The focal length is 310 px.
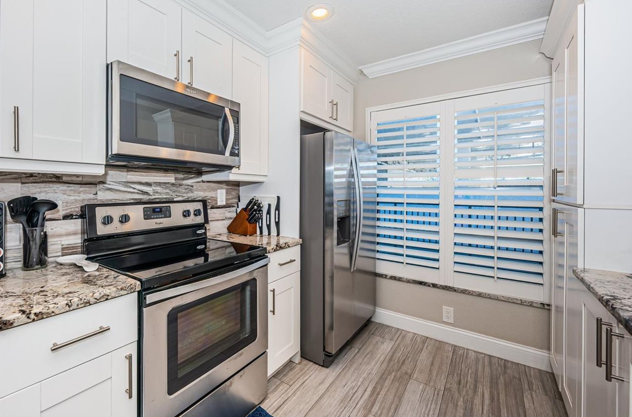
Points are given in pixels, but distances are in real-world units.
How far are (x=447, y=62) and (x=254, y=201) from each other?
2.02m

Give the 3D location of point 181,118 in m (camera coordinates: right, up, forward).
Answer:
(-0.75, 0.50, 1.61)

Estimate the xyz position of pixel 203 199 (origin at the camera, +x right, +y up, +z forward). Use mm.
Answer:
(-843, 71, 2200)

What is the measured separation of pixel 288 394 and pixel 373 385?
576mm

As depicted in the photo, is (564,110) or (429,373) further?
(429,373)

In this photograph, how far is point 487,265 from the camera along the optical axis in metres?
2.64

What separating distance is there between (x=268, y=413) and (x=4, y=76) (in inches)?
81.6

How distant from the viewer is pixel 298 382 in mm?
2155

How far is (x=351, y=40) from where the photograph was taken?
2.44 m

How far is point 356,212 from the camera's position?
2530 millimetres

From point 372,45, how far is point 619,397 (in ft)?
8.05

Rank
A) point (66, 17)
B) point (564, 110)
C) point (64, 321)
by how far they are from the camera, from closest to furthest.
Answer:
1. point (64, 321)
2. point (66, 17)
3. point (564, 110)

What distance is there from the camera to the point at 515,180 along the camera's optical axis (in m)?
2.48

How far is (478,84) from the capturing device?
2.60 metres

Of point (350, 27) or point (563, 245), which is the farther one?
point (350, 27)

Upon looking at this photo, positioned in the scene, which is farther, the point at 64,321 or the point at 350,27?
the point at 350,27

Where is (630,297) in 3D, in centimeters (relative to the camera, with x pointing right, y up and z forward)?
(106, -29, 121)

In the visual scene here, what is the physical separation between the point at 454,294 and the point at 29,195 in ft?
9.82

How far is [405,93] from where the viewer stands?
9.44ft

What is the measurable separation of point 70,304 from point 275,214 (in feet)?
5.02

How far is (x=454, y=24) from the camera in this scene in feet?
7.51

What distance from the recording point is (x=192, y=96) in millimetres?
1653

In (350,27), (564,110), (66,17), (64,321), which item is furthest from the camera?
(350,27)
